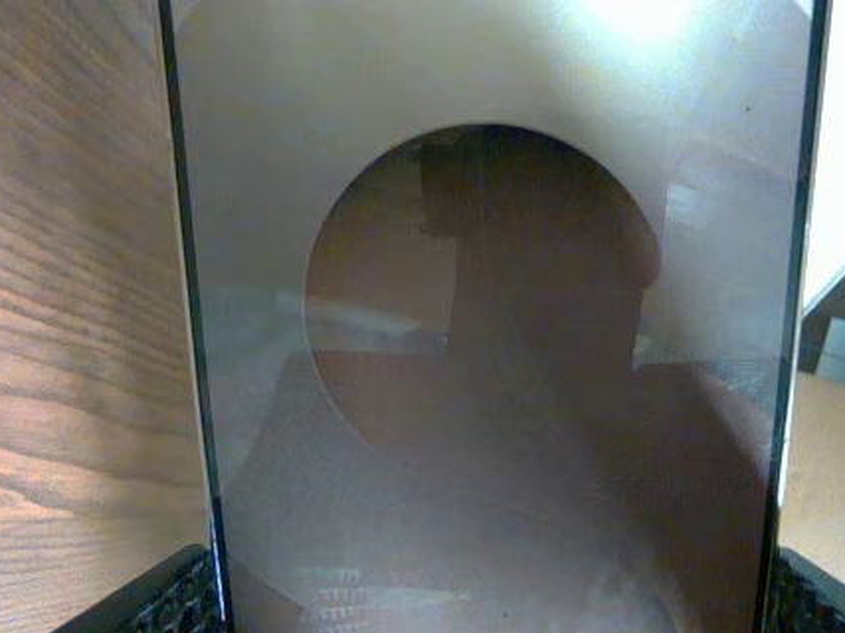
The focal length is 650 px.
Input: How far ahead of the fingertips, in the direction they point, is the phone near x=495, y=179 (centimetres)? Reply in plain English.
Output: Something like 0.7 cm.
Input: what's the in-plane offset to the phone from the tool tip's line
[centimetres] Reply in plain English.
Output: Jog 0.2 cm right and 5.8 cm up.
